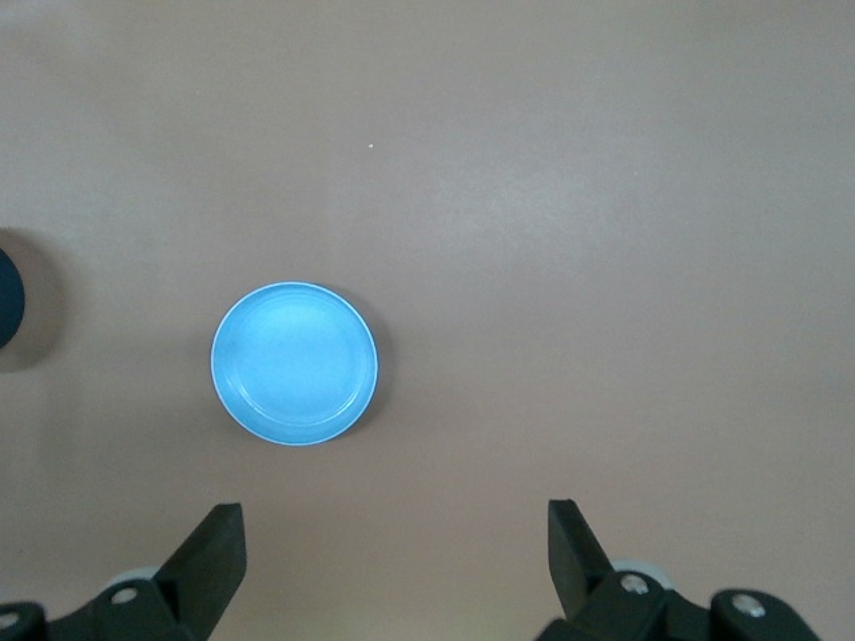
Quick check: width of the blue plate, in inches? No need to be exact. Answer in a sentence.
My estimate is 8 inches.
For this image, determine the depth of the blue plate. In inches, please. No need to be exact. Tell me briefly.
Looks like 25 inches.
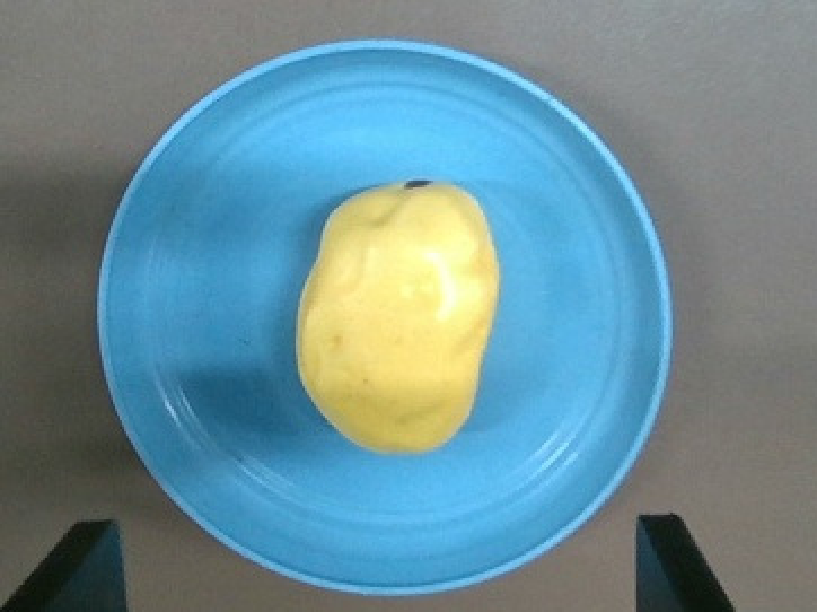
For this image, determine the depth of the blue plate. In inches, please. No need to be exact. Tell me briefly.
Looks like 12 inches.
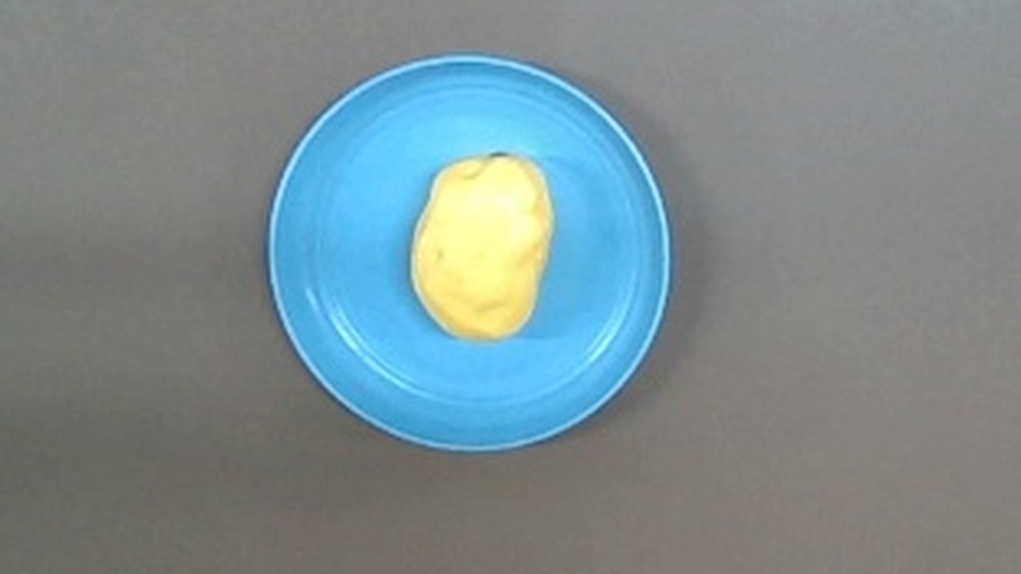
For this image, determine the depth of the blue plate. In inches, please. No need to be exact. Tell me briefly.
Looks like 25 inches.
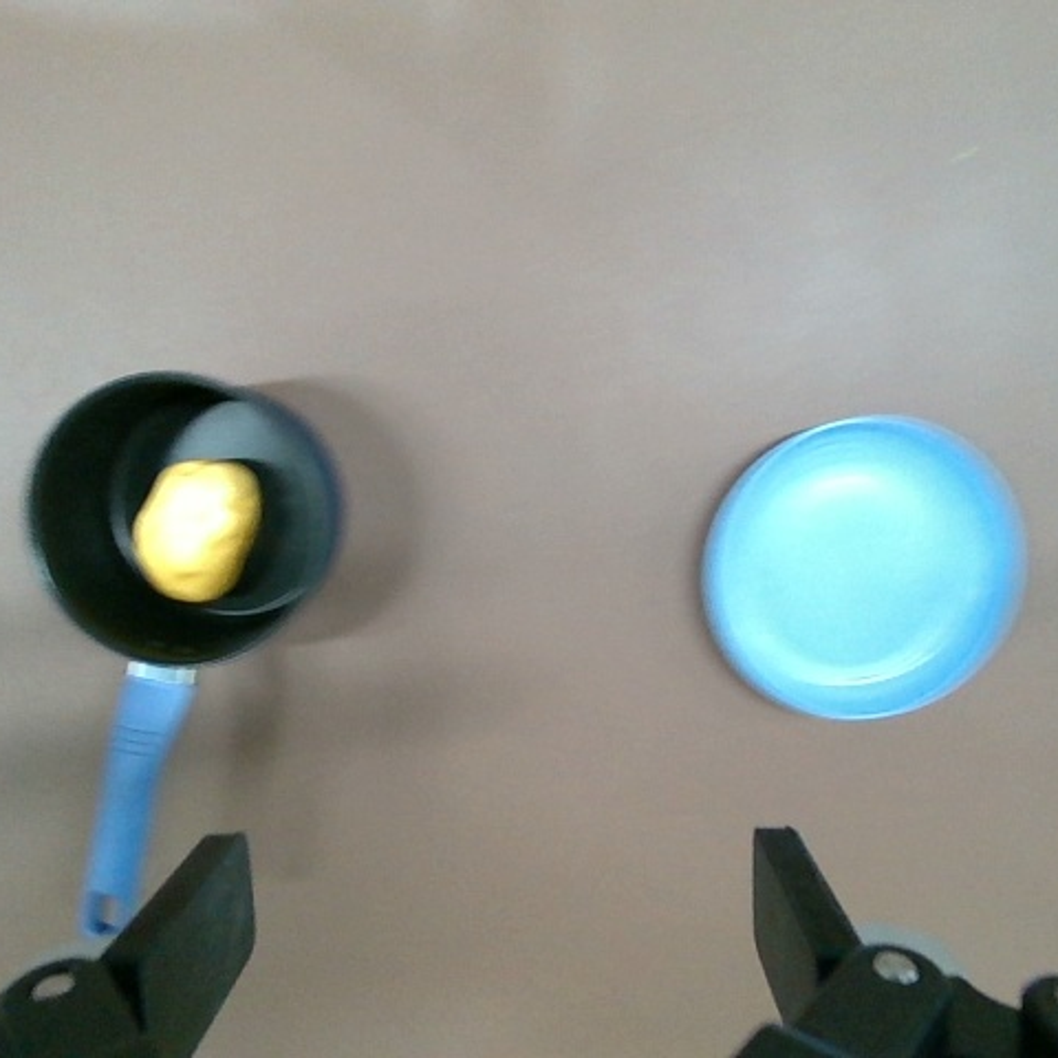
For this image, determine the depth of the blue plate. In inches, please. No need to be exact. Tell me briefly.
Looks like 22 inches.
